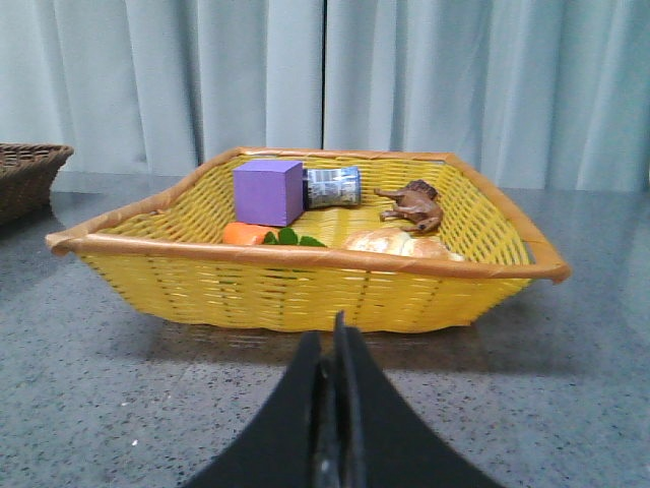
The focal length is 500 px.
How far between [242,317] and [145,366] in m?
0.07

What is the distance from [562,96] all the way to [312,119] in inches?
14.19

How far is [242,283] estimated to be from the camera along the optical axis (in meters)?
0.28

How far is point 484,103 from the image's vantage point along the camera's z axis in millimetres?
745

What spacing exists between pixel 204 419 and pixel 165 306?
76 millimetres

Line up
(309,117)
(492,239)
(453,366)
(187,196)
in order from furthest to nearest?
(309,117) → (187,196) → (492,239) → (453,366)

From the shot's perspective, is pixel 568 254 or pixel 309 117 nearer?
pixel 568 254

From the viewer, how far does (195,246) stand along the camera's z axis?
27.0cm

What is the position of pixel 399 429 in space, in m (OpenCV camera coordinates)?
(0.011, 0.029, 0.074)

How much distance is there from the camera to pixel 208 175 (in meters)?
0.54

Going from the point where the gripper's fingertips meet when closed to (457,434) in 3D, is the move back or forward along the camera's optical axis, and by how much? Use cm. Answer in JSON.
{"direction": "forward", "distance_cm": 13.7}

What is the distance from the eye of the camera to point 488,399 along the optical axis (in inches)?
11.00

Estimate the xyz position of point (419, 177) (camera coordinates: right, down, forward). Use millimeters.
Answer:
(123, -68, 625)

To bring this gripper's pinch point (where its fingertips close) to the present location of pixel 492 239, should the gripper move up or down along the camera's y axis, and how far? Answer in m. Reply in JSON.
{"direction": "up", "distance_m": 0.027}

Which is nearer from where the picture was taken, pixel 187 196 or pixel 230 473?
pixel 230 473

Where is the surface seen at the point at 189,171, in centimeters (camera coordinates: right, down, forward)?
(-21.2, -9.8, 80.3)

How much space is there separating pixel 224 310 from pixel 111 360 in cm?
8.1

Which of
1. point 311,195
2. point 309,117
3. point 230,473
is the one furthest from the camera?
point 309,117

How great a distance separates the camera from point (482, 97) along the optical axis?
74.1 centimetres

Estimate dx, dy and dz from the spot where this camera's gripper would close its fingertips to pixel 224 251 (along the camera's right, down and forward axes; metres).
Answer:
(-0.055, -0.022, 0.151)

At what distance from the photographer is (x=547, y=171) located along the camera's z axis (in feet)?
2.48

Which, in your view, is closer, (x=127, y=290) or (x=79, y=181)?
(x=127, y=290)

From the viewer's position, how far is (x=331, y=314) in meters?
0.30

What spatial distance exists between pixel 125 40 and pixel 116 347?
579 millimetres

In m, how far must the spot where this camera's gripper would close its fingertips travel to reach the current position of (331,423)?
0.02

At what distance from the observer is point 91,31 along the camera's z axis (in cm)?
74.9

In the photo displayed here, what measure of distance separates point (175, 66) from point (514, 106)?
499 mm
